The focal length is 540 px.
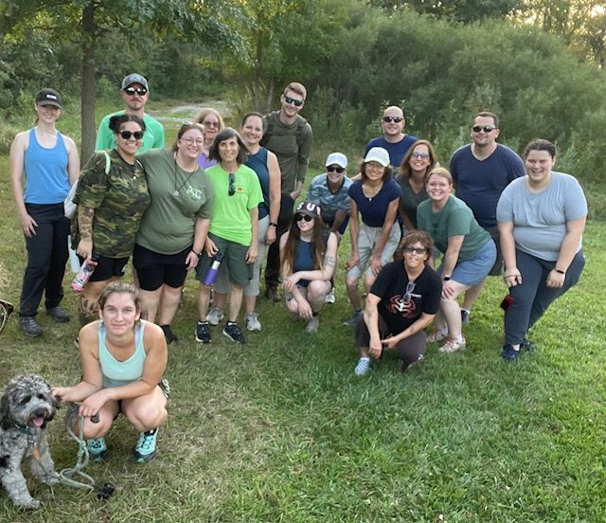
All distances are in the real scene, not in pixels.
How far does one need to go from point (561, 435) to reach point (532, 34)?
14.2 meters

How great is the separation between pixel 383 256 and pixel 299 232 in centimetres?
82

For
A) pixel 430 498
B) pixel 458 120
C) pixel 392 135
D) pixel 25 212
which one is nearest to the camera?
pixel 430 498

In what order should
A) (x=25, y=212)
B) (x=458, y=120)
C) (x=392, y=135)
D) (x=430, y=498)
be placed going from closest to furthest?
1. (x=430, y=498)
2. (x=25, y=212)
3. (x=392, y=135)
4. (x=458, y=120)

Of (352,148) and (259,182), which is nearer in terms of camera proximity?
(259,182)

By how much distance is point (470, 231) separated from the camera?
452 cm

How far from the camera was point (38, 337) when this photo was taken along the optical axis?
439 cm

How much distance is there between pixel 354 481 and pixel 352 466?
118 mm

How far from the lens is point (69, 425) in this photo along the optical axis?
299cm

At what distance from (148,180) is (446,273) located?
2516 millimetres

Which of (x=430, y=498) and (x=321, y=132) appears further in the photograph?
(x=321, y=132)

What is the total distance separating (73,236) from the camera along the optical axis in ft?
12.8

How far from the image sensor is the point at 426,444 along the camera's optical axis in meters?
3.38

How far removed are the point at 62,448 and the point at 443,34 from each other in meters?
15.3

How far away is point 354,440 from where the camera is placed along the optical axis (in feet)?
11.2

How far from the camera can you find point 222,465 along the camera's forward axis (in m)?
3.14

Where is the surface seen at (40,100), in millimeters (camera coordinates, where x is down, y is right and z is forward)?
(-1197, -1960, 4035)

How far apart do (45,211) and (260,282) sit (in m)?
2.49

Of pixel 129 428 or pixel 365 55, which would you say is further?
pixel 365 55

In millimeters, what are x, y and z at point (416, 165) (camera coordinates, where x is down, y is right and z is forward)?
(-831, 978, 4676)

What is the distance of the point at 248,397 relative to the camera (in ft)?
12.7

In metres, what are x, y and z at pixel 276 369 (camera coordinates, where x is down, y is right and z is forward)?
(0.85, -0.20, 4.23)

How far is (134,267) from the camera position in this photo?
4141 mm
